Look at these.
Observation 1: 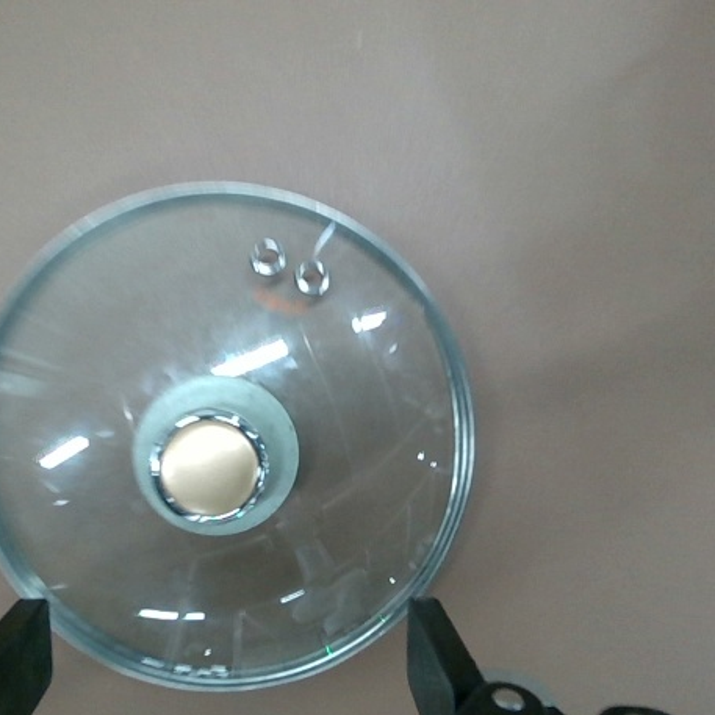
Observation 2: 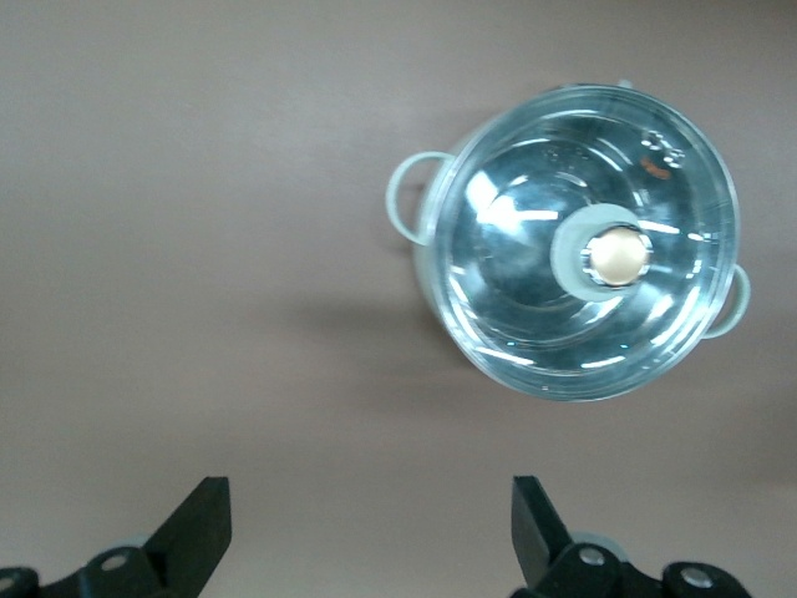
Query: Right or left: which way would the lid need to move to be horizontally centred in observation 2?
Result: left
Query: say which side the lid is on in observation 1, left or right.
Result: left
